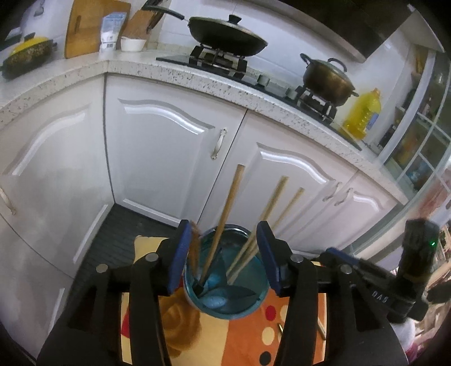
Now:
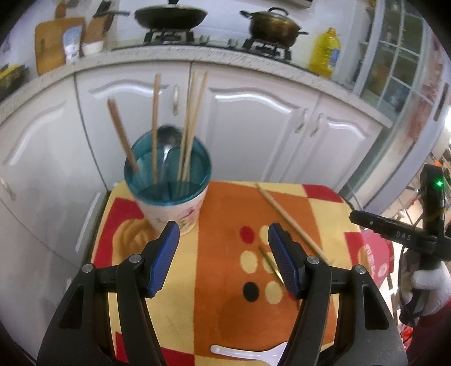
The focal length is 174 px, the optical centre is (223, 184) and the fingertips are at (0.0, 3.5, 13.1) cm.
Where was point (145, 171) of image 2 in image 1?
[198, 267]
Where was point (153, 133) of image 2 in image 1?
[218, 230]
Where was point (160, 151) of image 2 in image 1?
[219, 249]
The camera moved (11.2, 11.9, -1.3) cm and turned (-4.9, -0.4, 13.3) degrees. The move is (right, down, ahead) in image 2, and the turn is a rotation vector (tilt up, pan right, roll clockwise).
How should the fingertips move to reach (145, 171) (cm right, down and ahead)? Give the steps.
Match in image 1: (198, 267)
Lens distortion: too large to triangulate
Depth by eye ≈ 24.6 cm
Right of the camera ≈ -11.9 cm
Down from the camera ≈ -2.0 cm
From the fingertips = (right, down, depth) − fingertips = (-11.9, -2.0, 24.6) − (0.0, 3.5, 13.1) = (-11.9, -5.5, 11.5) cm
Between the fingers? no
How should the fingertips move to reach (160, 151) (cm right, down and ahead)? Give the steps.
Match in image 1: (219, 249)
Lens distortion: small
Without the rotation = (219, 249) rotated by (4.9, 0.4, -13.3) degrees = (233, 232)
Parallax in y = 232 − 151 = 81 px
Pixels from centre = 232 − 184 = 48 px
Depth = (focal length × move down − pixels from centre × move ahead) / parallax = (174 × 11.9 − 48 × (-1.3)) / 81 = (2070.6 − (-62.4)) / 81 = 2133 / 81 = 26.3 cm
Right of the camera ≈ -10.0 cm
Down from the camera ≈ -5.2 cm
From the fingertips = (right, down, depth) − fingertips = (-10.0, -5.2, 26.3) − (0.0, 3.5, 13.1) = (-10.0, -8.7, 13.2) cm
Between the fingers? no
